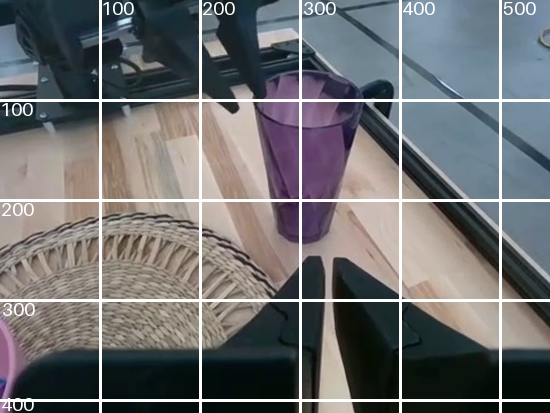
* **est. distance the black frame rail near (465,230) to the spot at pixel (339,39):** 2676 millimeters
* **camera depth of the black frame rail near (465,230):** 384 millimeters
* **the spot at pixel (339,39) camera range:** 2728 millimeters
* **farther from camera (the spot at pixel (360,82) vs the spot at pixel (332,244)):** the spot at pixel (360,82)
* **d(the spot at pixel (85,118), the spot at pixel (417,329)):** 593 millimeters
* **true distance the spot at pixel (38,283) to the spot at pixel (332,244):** 288 millimeters
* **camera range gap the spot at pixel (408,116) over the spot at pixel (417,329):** 1973 millimeters
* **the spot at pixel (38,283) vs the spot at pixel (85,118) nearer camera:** the spot at pixel (38,283)
